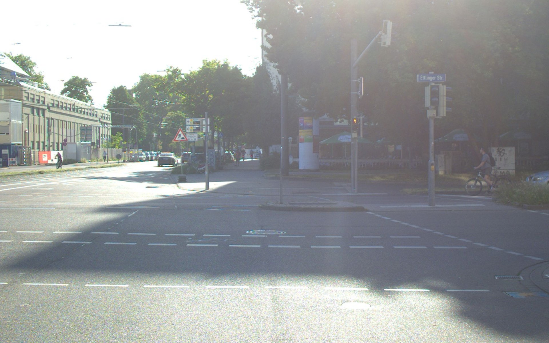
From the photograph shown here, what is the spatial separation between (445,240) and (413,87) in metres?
27.3

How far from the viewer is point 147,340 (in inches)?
323

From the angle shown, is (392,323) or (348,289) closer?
(392,323)

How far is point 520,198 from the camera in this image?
25630 millimetres

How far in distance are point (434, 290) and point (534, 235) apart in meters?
7.54

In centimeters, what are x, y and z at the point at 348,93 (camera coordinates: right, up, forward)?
(350, 341, 4530)

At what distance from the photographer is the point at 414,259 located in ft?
48.8

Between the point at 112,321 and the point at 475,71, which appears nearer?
the point at 112,321

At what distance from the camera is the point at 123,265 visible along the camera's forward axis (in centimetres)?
1350

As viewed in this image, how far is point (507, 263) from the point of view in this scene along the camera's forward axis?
1443 cm

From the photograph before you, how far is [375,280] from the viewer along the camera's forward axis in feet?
40.4

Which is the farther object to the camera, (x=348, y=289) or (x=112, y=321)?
(x=348, y=289)

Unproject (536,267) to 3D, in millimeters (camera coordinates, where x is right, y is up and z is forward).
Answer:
(3745, -1400, 13917)

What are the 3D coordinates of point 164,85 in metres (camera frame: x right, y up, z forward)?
(-8.66, 6.64, 78.74)

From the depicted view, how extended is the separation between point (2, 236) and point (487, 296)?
31.4 ft

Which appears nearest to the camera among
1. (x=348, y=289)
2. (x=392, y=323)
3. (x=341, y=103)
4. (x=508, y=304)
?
(x=392, y=323)

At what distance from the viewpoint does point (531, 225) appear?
20.3 metres

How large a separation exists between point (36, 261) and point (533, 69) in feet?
106

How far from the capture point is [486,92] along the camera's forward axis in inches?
1752

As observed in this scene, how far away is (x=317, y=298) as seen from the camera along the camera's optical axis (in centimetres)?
1077

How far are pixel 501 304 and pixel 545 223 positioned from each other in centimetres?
1072

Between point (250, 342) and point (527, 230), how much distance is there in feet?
41.2

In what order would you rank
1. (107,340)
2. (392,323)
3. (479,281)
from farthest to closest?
(479,281) > (392,323) > (107,340)
